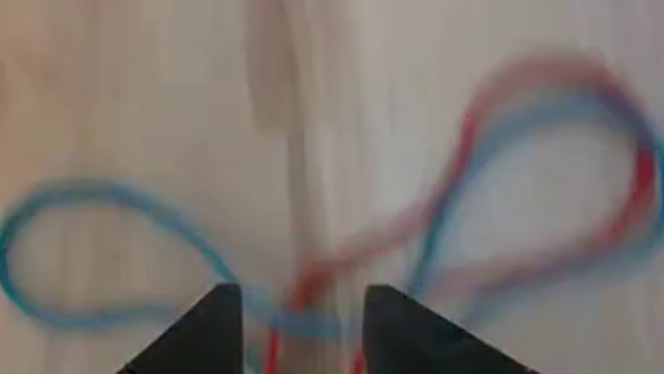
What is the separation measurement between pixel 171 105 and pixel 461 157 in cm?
6.1

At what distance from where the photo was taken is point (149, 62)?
143mm

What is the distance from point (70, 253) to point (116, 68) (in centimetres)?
4.2

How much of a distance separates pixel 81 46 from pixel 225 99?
3.5 cm

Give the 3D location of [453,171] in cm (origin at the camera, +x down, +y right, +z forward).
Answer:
(-0.3, 2.4, 13.9)

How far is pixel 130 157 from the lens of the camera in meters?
0.139

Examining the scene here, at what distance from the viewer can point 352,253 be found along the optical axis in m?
0.135

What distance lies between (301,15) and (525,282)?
72 millimetres

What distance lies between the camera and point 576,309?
0.440ft

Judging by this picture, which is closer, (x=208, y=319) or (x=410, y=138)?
(x=208, y=319)

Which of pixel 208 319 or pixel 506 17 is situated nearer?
pixel 208 319

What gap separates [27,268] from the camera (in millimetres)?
134

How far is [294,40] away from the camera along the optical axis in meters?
0.144

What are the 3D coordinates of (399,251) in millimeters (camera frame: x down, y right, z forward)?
(13, 13, 136)

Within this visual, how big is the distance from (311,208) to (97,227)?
0.045 meters

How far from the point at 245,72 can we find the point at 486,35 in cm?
5.1

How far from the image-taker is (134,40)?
143mm

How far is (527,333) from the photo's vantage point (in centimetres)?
13.3

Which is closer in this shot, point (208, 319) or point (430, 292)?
point (208, 319)

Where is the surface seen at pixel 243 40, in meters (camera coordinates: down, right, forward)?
(-0.032, -0.019, 0.144)

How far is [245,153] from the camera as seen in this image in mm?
139
